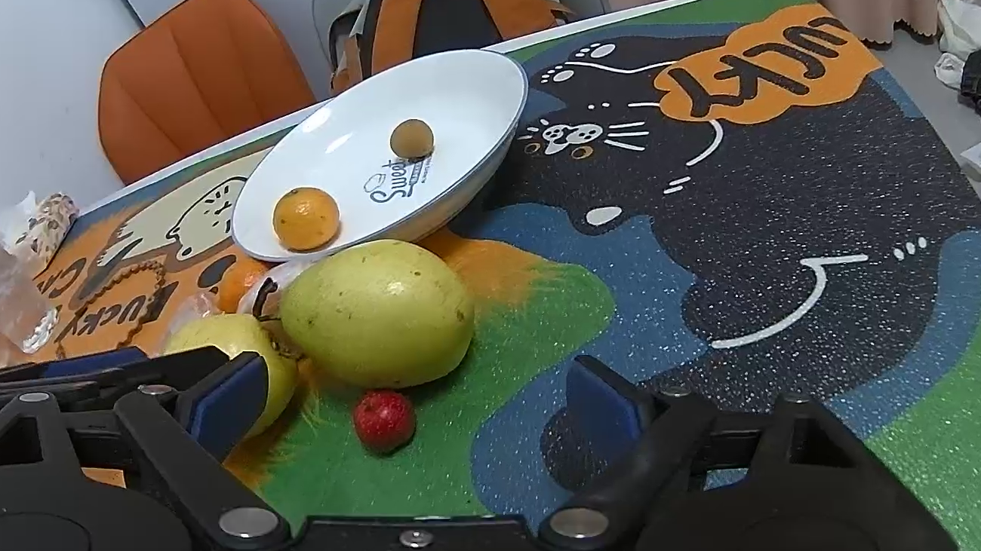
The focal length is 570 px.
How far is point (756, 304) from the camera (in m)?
0.185
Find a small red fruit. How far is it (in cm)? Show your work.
Position in the image: (382, 418)
Edges: (353, 427), (415, 417)
Apparent size = √((415 - 353)² + (427 - 417)²) = 63 px
True size ≈ 2.5 cm
Distance from the camera = focal length · true size / apparent size = 570 · 2.5 / 63 = 22.6 cm
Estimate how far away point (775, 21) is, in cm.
31.0
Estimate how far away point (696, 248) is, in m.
0.219
